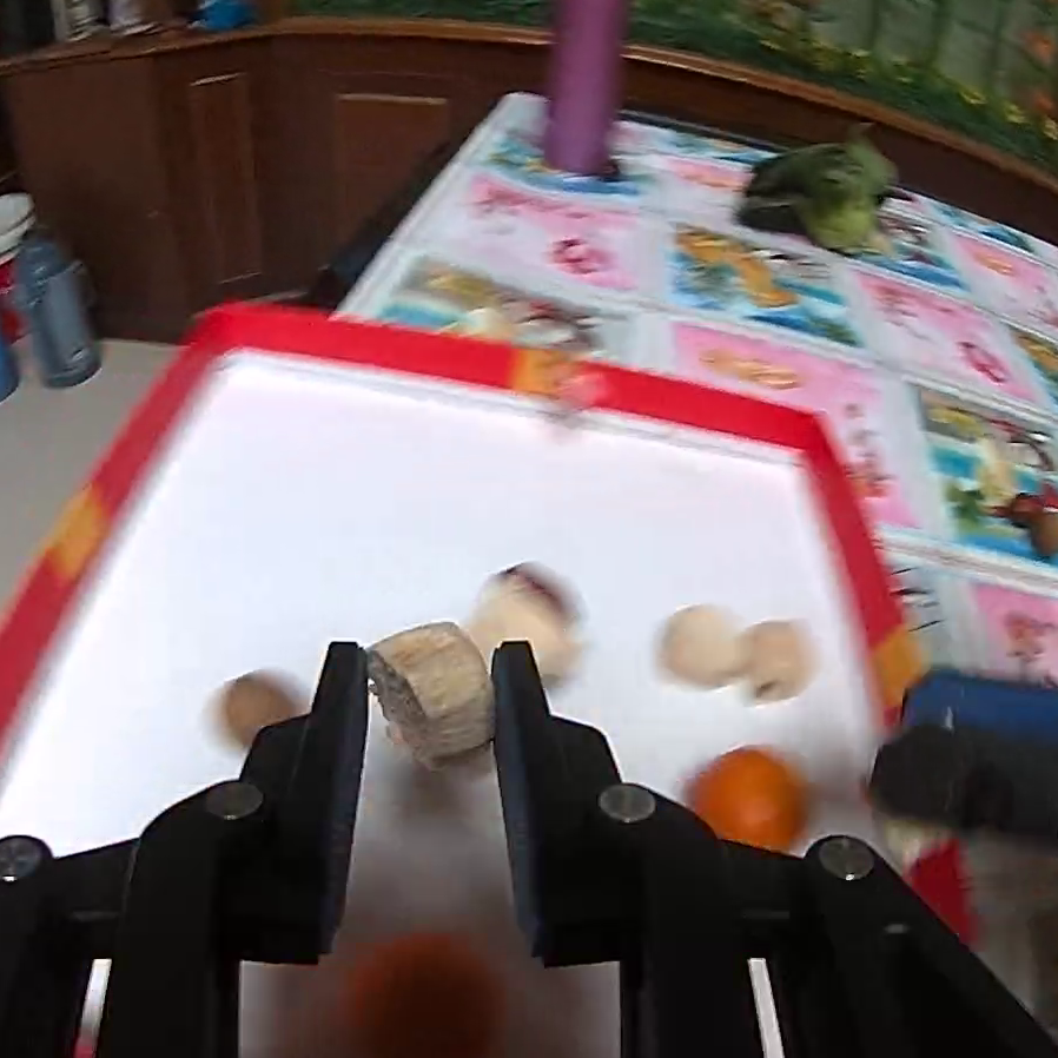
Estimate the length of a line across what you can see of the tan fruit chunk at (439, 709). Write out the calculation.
Physical size ≈ 2.5 cm
Edge pixels: (413, 628), (457, 763)
Size in the image = √((457 - 413)² + (763 - 628)²) = 142 px
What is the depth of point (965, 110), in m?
0.989
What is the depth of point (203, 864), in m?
0.065
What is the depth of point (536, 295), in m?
0.370
